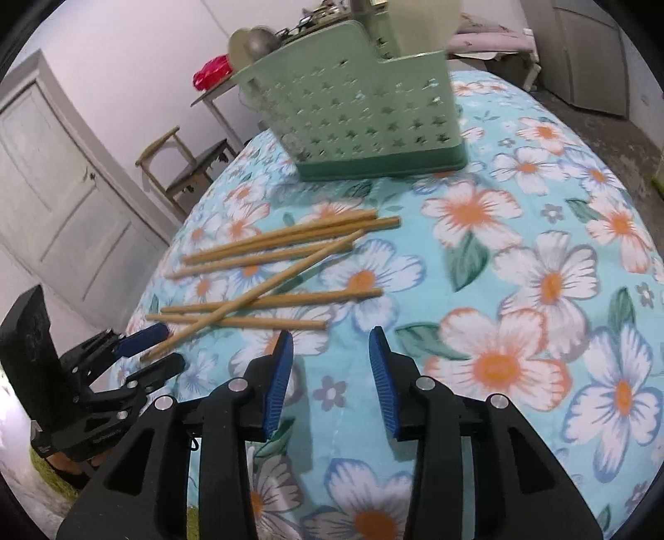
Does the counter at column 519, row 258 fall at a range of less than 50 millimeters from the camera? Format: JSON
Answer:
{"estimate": false}
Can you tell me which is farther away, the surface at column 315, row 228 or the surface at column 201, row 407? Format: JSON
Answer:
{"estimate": "surface at column 315, row 228"}
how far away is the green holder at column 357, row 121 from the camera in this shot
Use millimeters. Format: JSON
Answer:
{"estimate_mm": 177}
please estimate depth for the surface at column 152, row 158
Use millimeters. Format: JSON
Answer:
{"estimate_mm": 1208}
